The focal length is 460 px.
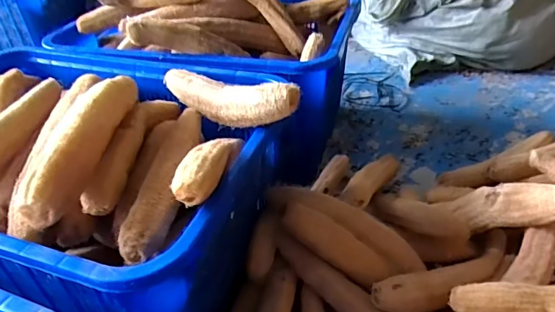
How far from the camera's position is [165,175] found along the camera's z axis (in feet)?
2.46

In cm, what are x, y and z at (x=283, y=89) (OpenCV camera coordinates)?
(1.0, -11.0, 76.1)

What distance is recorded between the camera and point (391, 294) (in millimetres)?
849

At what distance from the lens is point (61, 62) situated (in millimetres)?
1148

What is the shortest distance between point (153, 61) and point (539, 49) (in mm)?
1513

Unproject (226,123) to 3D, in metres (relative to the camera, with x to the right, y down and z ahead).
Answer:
(-0.095, -0.060, 0.849)

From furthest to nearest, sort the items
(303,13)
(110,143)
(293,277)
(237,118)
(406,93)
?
(406,93), (303,13), (293,277), (237,118), (110,143)

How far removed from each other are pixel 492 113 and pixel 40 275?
1.45 meters

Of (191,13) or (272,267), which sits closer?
(272,267)

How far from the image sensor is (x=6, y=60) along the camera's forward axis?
1104 millimetres

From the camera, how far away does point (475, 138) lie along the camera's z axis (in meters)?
1.47

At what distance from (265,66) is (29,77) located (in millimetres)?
579

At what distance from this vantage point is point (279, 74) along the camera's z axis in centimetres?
104.7

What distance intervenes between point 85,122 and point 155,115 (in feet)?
0.68

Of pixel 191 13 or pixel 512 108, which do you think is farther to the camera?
pixel 512 108

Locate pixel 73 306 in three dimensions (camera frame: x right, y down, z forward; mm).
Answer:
(-344, 254, 770)

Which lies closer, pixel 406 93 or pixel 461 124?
pixel 461 124

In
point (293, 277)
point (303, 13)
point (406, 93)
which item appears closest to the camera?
point (293, 277)

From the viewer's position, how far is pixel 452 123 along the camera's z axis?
60.76 inches

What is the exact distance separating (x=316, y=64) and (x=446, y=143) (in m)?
0.60

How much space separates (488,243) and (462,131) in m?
0.55

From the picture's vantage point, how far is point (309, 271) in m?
0.92

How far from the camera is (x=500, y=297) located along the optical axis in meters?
0.72
